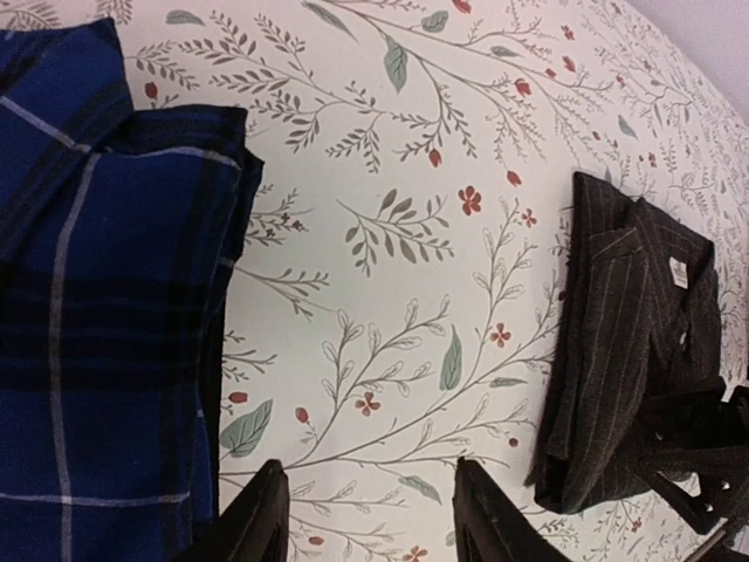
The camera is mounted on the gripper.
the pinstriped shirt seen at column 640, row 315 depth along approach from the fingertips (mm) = 113
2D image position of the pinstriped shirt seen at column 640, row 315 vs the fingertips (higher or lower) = higher
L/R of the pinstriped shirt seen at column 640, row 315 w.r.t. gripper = right
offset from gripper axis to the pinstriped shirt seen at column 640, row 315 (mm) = right by 164 / down by 23
